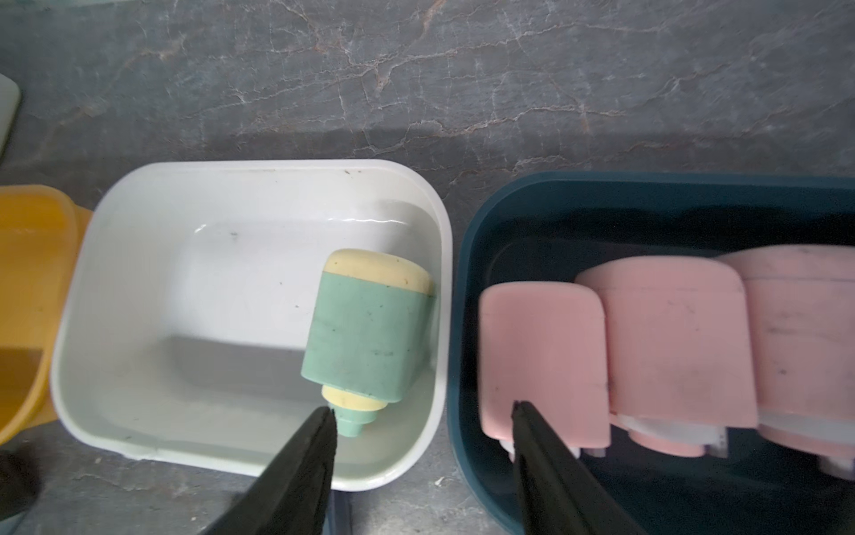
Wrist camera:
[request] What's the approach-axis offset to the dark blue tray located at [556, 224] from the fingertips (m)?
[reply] 0.136 m from the fingertips.
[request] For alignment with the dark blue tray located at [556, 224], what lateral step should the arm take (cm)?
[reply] Around 9.3 cm right.
